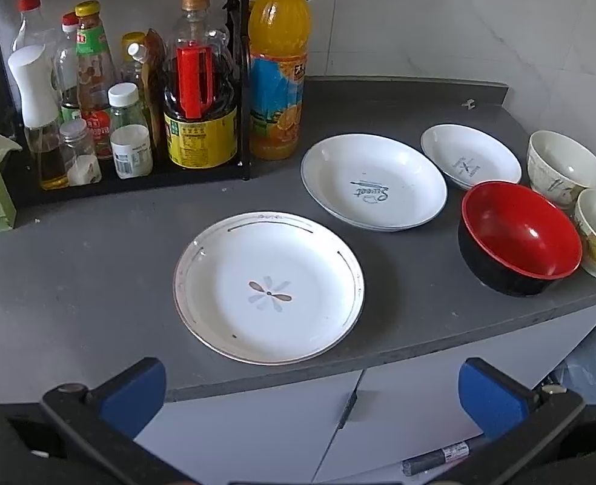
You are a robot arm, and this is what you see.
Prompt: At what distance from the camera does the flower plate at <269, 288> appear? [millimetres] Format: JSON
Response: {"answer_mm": 496}

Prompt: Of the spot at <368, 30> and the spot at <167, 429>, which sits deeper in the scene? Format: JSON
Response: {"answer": "spot at <368, 30>"}

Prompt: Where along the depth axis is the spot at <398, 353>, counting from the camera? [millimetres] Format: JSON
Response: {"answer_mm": 471}

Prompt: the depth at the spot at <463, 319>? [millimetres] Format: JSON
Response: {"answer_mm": 495}

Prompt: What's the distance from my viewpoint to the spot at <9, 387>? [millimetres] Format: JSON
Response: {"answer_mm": 382}

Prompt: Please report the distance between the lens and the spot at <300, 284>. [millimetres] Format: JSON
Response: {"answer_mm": 502}

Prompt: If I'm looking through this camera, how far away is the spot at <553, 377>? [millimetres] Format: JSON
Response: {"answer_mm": 942}

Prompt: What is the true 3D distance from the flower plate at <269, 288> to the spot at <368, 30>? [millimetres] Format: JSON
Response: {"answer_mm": 506}

